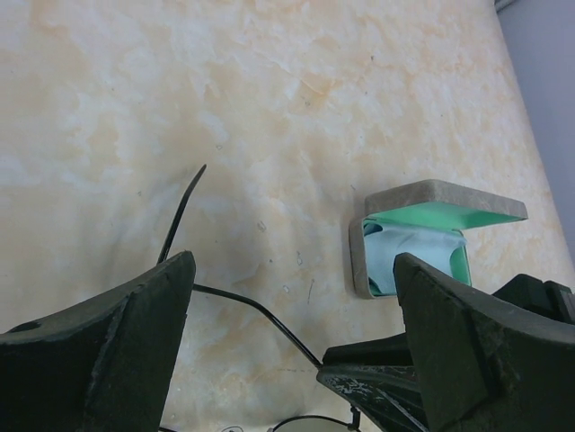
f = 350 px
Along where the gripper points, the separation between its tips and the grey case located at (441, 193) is 85 millimetres.
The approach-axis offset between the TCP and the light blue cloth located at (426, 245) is 114 millimetres.
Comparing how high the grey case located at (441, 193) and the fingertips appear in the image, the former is higher.
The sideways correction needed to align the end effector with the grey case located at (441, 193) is 100 millimetres to the right.
